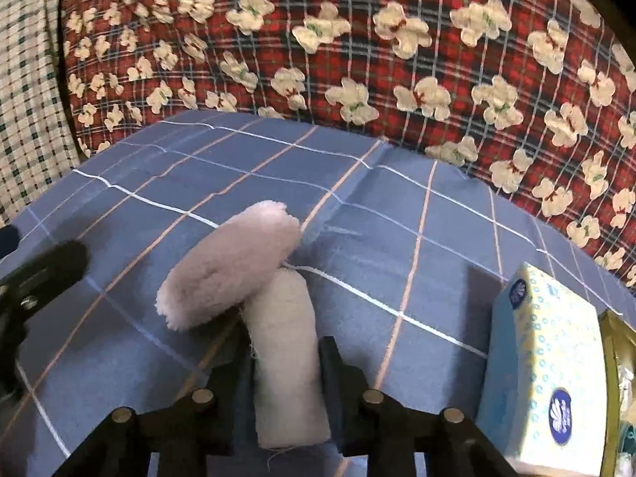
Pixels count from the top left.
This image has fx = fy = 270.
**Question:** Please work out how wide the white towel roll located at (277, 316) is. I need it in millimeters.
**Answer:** Best guess: 25 millimeters.

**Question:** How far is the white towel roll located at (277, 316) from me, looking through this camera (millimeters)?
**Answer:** That's 112 millimeters.

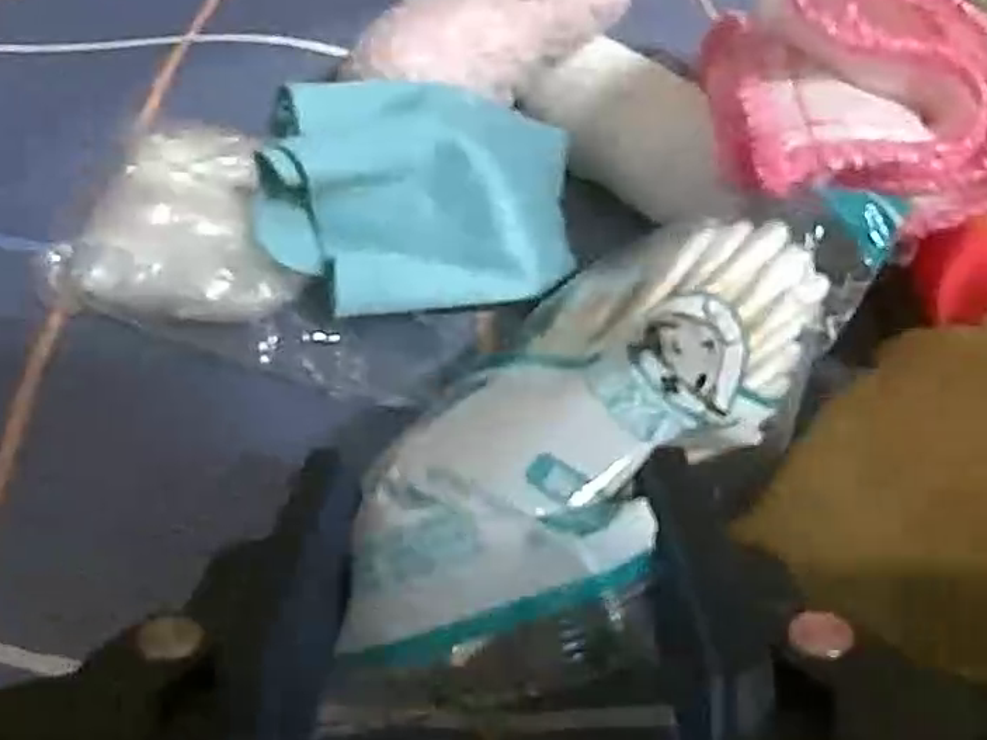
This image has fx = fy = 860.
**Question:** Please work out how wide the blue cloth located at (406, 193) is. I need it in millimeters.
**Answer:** Best guess: 44 millimeters.

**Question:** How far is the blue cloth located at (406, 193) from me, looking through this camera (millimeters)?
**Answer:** That's 160 millimeters.

